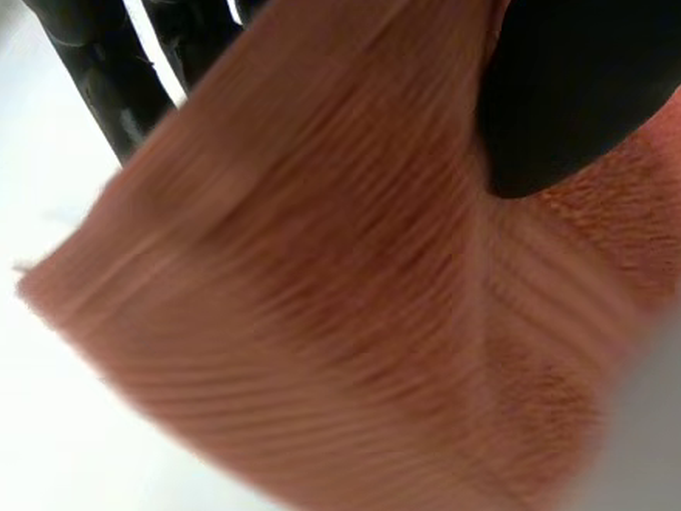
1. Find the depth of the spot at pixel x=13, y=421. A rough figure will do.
36cm
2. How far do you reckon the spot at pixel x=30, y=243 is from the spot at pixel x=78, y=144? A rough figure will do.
7cm
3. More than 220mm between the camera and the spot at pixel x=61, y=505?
Yes
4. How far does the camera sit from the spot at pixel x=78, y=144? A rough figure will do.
42cm
